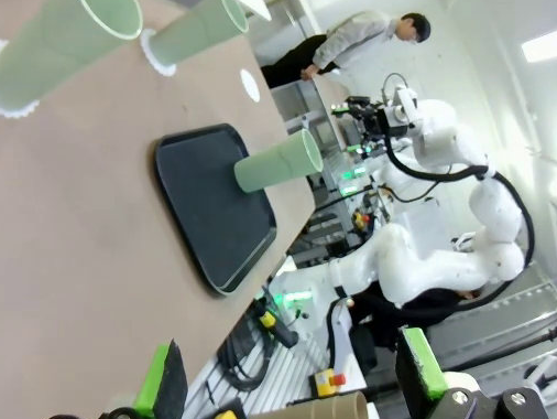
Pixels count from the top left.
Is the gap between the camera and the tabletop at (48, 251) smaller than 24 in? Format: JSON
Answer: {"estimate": true}
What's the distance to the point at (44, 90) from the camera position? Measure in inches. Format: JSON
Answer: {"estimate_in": 13}
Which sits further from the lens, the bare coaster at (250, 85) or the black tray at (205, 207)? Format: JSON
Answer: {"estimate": "bare coaster"}
